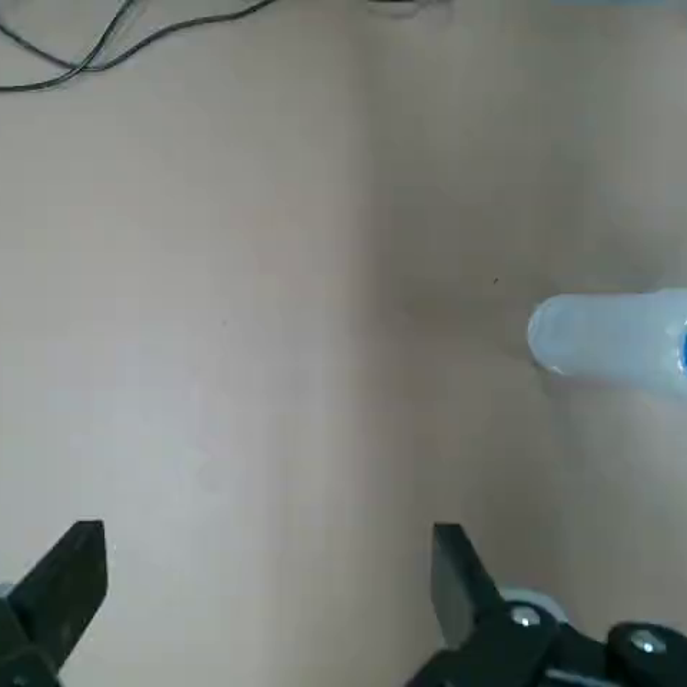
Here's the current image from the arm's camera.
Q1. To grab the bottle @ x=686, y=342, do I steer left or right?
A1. Right.

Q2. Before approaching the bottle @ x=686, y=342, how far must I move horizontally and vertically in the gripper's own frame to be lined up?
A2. 26.8 centimeters right, then 2.8 centimeters up.

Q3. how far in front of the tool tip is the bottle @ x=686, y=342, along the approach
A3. 23.1 centimeters.

